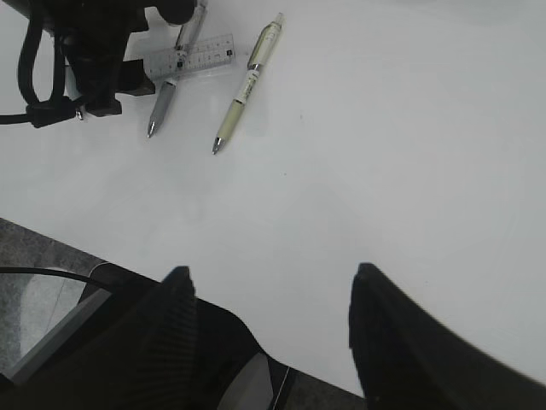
> In this picture, how far from the camera is the point at (519, 247)? I need it in centimeters. Number only.
36.2
> Distance of the point at (86, 336) relative to the point at (427, 234)? I need it in centimeters. Number only.
57.1
> i need the depth for the point at (22, 301)
I need it in centimeters. Number only.
119.3
> Is the distance from the camera to the point at (423, 370) smaller than the distance from the camera to the point at (427, 234)? Return a boolean.
True
> The point at (86, 336): how much farther than the point at (391, 166)? I need it in centimeters. Number only.
29.9
> How far is the point at (519, 247) away from the point at (467, 125)? I need it in centimeters. Number only.
11.5
> what's the real distance the point at (391, 166) to the point at (22, 301)
I need it in centimeters. Number only.
120.2
> What distance is the point at (467, 125) from the camera at? I need it in centimeters. Number only.
37.8
